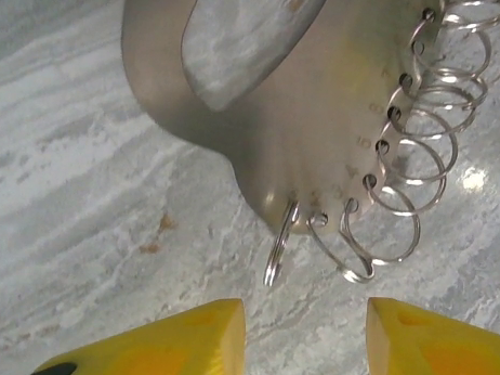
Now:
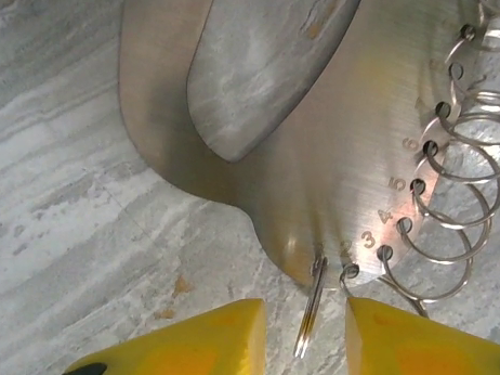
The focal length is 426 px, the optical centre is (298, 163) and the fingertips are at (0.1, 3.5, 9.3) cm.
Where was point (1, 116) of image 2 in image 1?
[17, 57]
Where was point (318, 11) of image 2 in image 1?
out of view
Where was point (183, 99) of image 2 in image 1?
[178, 55]
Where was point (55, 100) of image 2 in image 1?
[66, 46]
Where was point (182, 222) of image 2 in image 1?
[170, 164]
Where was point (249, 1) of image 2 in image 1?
out of view
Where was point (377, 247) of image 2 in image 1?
[344, 199]
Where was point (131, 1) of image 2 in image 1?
out of view
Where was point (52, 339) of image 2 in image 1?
[45, 264]
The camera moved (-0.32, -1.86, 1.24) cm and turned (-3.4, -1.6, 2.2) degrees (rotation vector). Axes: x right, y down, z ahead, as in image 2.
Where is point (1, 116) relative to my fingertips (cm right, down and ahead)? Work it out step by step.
Same point in image 1: (17, 57)
Lens distortion: small
Without the rotation = (17, 57) rotated by (3.4, 1.6, -2.2) degrees = (25, 43)
Shift in y = 43 - 116 = -73 px
Pixels from centre = 43 - 163 = -120 px
Depth = (focal length * move down - pixels from centre * move ahead) / shift = (426 * (-1.86) - (-120) * 1.24) / (-73) = (-792.36 - (-148.8)) / (-73) = -643.56 / (-73) = 8.8 cm
Right of the camera = (x - centre x) * depth / focal length = (1 - 298) * 8.8 / 426 = -6.1 cm
Down from the camera = (y - centre y) * depth / focal length = (116 - 163) * 8.8 / 426 = -1.0 cm
From the fingertips = (right, down, depth) - fingertips = (-6.1, -1.0, 8.8) - (0.1, 3.5, 9.3) = (-6.2, -4.5, -0.5) cm
Would the fingertips close on that exact spot? no
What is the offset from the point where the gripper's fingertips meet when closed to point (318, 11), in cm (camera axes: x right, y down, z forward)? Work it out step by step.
Same point in image 1: out of view, so can't triangulate
Estimated depth: about 9.9 cm
Right of the camera = (x - centre x) * depth / focal length = (318 - 298) * 9.9 / 426 = 0.5 cm
Down from the camera = (y - centre y) * depth / focal length = (11 - 163) * 9.9 / 426 = -3.5 cm
From the fingertips = (right, down, depth) - fingertips = (0.5, -3.5, 9.9) - (0.1, 3.5, 9.3) = (0.4, -7.0, 0.6) cm
Would the fingertips close on that exact spot? no
